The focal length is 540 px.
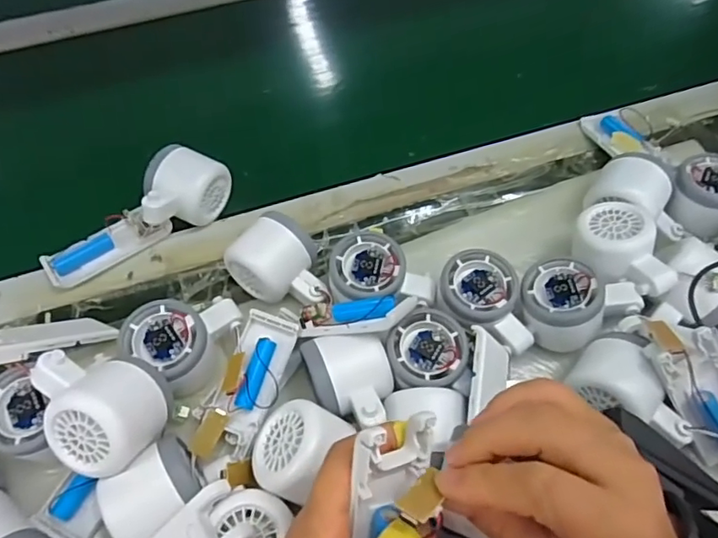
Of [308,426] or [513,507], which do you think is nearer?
[513,507]

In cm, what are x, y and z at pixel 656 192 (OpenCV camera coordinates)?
(24.3, -6.2, 44.1)

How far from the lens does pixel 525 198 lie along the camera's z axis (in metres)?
0.501

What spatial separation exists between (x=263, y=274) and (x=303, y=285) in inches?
1.30

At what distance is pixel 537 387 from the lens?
26.7cm

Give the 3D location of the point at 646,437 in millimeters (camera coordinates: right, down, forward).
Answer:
(164, 96, 310)

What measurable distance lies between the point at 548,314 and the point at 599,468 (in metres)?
0.183

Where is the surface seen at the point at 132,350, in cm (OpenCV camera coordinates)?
(-15.4, 5.5, 36.7)

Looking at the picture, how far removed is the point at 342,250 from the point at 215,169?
0.455 ft

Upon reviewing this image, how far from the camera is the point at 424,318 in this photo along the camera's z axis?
393 mm

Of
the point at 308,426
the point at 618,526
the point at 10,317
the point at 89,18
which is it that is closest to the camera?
the point at 618,526

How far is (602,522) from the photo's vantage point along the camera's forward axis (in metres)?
0.207

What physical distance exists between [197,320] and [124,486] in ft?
0.365

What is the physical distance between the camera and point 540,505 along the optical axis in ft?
0.691

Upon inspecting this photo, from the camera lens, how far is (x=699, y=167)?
0.456 m

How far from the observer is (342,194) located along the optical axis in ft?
1.676

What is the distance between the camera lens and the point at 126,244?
0.470m

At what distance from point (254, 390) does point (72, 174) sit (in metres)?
0.563

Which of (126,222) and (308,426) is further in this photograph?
(126,222)

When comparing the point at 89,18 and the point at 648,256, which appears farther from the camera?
the point at 89,18

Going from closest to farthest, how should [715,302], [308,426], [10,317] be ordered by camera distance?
[308,426], [715,302], [10,317]

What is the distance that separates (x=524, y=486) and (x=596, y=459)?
33mm

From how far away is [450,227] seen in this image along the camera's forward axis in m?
0.487
